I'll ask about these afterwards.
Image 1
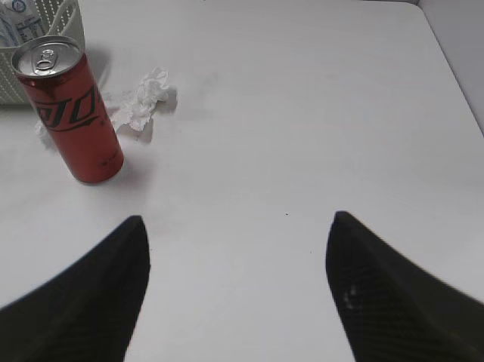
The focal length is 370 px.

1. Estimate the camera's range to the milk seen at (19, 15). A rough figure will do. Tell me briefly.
The depth is 19 in.
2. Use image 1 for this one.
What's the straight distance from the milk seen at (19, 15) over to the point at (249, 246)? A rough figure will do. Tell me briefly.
17 in
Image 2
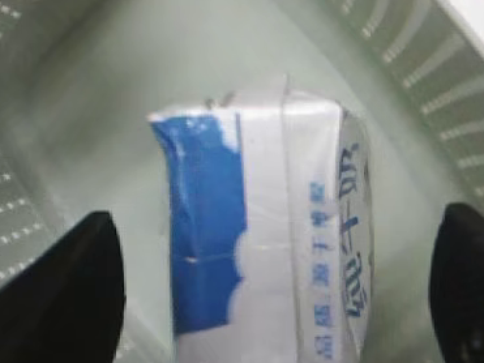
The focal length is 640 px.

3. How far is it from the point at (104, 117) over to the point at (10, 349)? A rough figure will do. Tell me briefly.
It's about 9 in.
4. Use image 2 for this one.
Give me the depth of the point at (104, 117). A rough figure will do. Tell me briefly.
Depth: 11 in.
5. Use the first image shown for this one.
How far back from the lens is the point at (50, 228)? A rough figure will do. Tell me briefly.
Roughly 14 in from the viewpoint.
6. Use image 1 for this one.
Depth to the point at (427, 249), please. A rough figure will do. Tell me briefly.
It's 14 in away.
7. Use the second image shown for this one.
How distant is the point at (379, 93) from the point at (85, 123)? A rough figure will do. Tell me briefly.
Around 5 in, point to point.
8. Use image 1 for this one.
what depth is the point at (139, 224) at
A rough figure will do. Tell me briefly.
I'd estimate 4 in.
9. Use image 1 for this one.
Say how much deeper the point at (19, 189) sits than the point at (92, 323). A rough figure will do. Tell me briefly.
Estimated 12 in.
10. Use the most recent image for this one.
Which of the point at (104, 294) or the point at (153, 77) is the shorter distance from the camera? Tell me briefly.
The point at (104, 294) is closer.
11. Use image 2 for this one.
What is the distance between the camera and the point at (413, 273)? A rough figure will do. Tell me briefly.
Maybe 11 in.
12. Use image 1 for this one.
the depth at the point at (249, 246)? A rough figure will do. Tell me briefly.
I'd say 14 in.
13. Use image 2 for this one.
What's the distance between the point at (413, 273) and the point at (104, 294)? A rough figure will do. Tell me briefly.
The distance is about 7 in.
